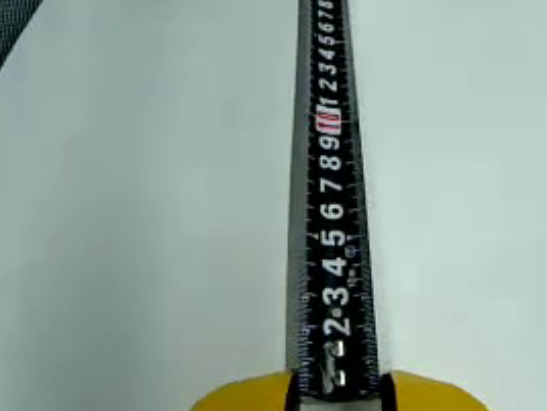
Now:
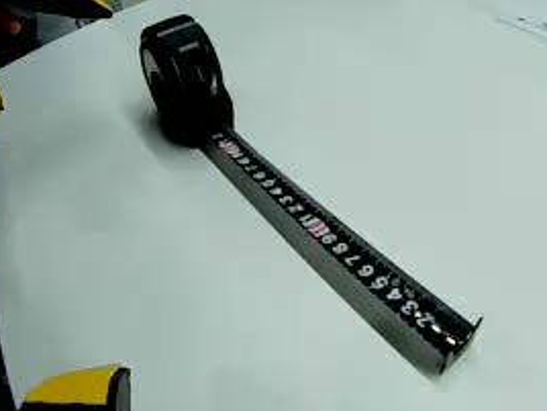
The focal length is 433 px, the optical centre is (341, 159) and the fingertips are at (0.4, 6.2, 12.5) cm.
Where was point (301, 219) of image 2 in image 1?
[320, 100]
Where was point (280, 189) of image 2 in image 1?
[334, 54]
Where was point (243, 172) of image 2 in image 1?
[313, 16]
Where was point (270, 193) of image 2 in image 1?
[318, 51]
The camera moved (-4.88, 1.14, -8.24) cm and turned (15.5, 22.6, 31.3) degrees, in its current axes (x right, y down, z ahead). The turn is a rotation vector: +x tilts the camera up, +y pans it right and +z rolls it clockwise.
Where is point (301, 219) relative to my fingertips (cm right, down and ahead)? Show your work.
In image 1: (320, 100)
Lens distortion: small
Corrected for the turn = (320, 100) rotated by (-15.5, -22.6, -31.3) degrees = (145, 286)
Disparity in x = 145 - 301 = -156 px
Pixels from centre = 145 - 341 = -196 px
Depth = (focal length * move right - pixels from centre * move ahead) / disparity = (433 * (-4.88) - (-196) * (-8.24)) / (-156) = (-2113.04 - 1615.04) / (-156) = -3728.08 / (-156) = 23.9 cm
Right of the camera = (x - centre x) * depth / focal length = (301 - 341) * 23.9 / 433 = -2.2 cm
Down from the camera = (y - centre y) * depth / focal length = (219 - 159) * 23.9 / 433 = 3.3 cm
Offset = (right, down, depth) - fingertips = (-2.2, 3.3, 23.9) - (0.4, 6.2, 12.5) = (-2.6, -2.9, 11.4) cm
Between the fingers? no
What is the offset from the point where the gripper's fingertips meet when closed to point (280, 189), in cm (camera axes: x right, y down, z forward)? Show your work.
In image 1: (334, 54)
Lens distortion: small
Corrected for the turn = (334, 54) rotated by (-15.5, -22.6, -31.3) degrees = (135, 234)
Disparity in x = 135 - 280 = -145 px
Pixels from centre = 135 - 341 = -206 px
Depth = (focal length * move right - pixels from centre * move ahead) / disparity = (433 * (-4.88) - (-206) * (-8.24)) / (-145) = (-2113.04 - 1697.44) / (-145) = -3810.48 / (-145) = 26.3 cm
Right of the camera = (x - centre x) * depth / focal length = (280 - 341) * 26.3 / 433 = -3.7 cm
Down from the camera = (y - centre y) * depth / focal length = (189 - 159) * 26.3 / 433 = 1.8 cm
Offset = (right, down, depth) - fingertips = (-3.7, 1.8, 26.3) - (0.4, 6.2, 12.5) = (-4.1, -4.4, 13.8) cm
Between the fingers? no
